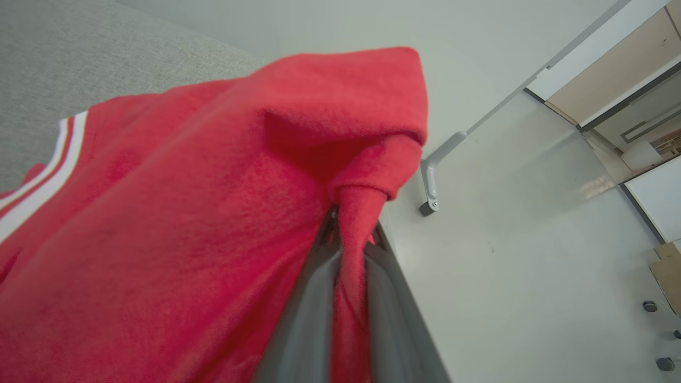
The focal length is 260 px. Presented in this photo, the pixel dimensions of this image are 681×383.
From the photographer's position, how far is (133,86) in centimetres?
20.6

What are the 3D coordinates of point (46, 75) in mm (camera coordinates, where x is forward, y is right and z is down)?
(175, -207, -82)

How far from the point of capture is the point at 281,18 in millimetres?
513

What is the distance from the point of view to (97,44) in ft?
0.689

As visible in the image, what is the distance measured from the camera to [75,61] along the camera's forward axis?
0.628ft

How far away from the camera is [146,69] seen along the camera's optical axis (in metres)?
0.222

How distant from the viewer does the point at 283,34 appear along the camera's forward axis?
1.743 feet

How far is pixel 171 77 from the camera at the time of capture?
23.1cm

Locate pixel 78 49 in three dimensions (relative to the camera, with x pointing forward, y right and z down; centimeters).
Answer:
(19.8, -20.7, -11.3)

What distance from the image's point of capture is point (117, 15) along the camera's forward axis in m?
0.241

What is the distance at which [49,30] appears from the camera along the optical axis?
0.195 metres

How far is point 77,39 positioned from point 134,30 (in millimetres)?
51

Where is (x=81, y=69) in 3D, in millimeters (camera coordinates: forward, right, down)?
(191, -196, -92)
